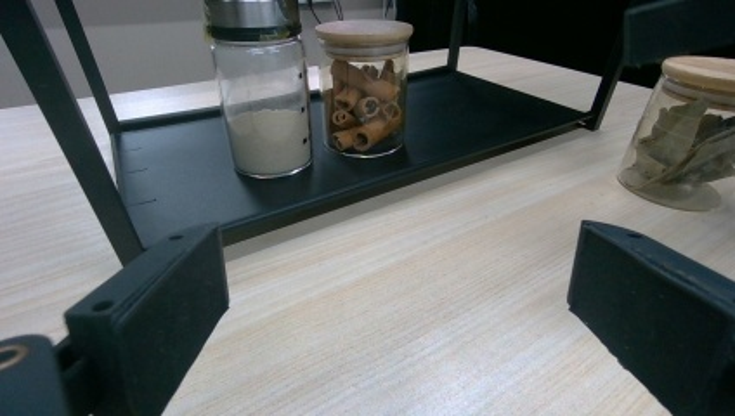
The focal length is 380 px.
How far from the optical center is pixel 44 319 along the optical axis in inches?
6.83

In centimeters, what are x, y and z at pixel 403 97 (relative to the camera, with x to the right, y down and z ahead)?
(3.0, -8.7, 29.9)

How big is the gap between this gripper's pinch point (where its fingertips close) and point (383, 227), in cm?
12.6

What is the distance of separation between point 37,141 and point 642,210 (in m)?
0.51

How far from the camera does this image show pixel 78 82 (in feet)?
4.37

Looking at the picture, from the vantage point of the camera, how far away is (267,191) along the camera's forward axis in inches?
10.05

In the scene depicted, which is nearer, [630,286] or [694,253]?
[630,286]

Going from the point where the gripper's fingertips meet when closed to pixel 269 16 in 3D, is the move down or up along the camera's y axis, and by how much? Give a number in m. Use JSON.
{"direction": "up", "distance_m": 0.116}

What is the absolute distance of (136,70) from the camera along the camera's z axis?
1.50 m

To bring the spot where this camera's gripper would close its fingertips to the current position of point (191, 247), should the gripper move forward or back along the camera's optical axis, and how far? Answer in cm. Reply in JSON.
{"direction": "back", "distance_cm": 3.4}

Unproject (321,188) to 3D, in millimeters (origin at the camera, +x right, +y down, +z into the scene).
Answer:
(-30, -13, 261)

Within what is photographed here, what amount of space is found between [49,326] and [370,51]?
240mm

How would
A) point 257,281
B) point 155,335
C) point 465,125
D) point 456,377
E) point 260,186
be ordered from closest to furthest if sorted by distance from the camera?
1. point 155,335
2. point 456,377
3. point 257,281
4. point 260,186
5. point 465,125

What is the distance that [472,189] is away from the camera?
0.920ft

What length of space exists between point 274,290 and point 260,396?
0.06 meters

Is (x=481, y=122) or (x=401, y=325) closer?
(x=401, y=325)

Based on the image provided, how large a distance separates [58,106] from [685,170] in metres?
0.34

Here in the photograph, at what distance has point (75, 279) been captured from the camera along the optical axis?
0.641 ft

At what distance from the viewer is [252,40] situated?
0.22m

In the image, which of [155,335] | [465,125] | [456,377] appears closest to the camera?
[155,335]

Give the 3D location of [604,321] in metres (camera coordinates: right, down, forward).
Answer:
(0.052, 0.025, 0.081)

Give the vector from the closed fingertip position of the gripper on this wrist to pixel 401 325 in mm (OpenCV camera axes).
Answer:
(6, 48, 62)

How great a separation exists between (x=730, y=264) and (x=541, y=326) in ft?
0.44

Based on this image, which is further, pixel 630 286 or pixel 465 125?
pixel 465 125

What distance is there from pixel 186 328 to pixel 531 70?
25.69 inches

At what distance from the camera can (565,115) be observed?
38.1cm

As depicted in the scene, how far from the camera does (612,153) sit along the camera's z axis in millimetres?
339
